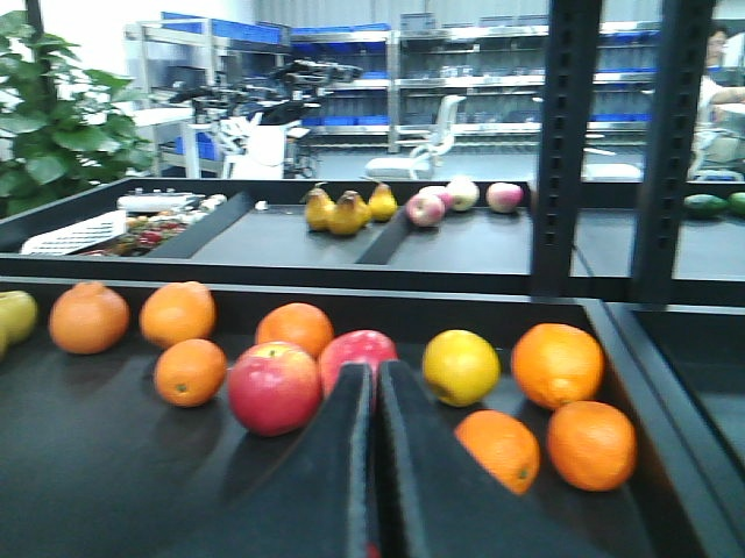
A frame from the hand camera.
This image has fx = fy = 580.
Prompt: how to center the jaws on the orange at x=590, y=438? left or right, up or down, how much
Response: 18.3 centimeters right; 24.5 centimeters down.

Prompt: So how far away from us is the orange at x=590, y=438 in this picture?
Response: 49.0 centimeters.

